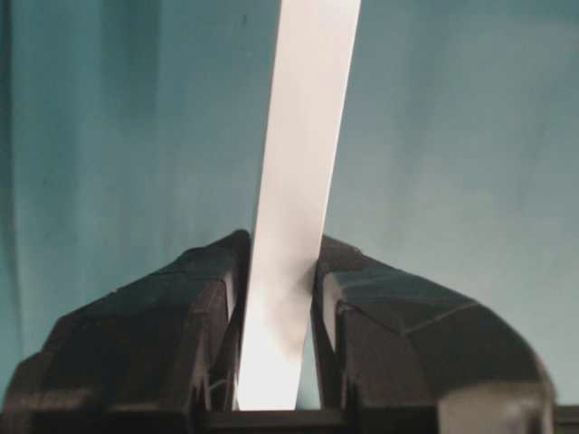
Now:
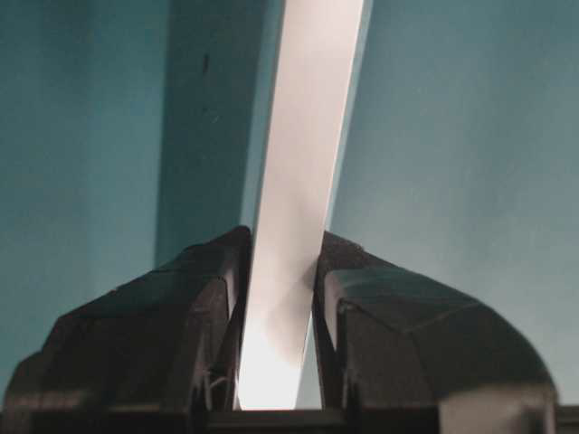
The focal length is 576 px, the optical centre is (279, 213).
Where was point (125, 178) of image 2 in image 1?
[193, 120]
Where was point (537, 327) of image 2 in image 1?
[445, 217]
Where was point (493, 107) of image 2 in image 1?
[410, 77]
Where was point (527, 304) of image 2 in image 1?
[438, 201]
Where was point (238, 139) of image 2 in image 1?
[261, 97]
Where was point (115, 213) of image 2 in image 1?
[186, 142]
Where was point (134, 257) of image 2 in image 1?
[197, 169]
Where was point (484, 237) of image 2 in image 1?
[409, 157]
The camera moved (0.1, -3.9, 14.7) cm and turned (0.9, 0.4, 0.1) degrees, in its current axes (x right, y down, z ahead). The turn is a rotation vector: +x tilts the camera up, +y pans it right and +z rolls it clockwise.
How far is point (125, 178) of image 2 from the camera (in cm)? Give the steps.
Match in image 1: (193, 120)
Lens distortion: small
With the camera's turn undone = (193, 120) rotated by (-0.9, -0.4, -0.1) degrees = (189, 129)
Parallax in x = 189 - 125 = 64 px
Pixels from centre = 189 - 279 = -90 px
Depth = (focal length · move right - pixels from centre · move ahead) / parallax = (576 · 0.1 - (-90) · 14.7) / 64 = (57.6 - (-1323)) / 64 = 1380.6 / 64 = 21.6 cm
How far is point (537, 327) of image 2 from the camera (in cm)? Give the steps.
Match in image 1: (445, 217)
Lens distortion: small
With the camera's turn undone = (445, 217) rotated by (-0.9, -0.4, -0.1) degrees = (441, 226)
Parallax in y = 226 - 327 = -101 px
Pixels from centre = 226 - 213 = 13 px
Depth = (focal length · move down - pixels from centre · move ahead) / parallax = (576 · (-3.9) - 13 · 14.7) / (-101) = (-2246.4 - 191.1) / (-101) = -2437.5 / (-101) = 24.1 cm
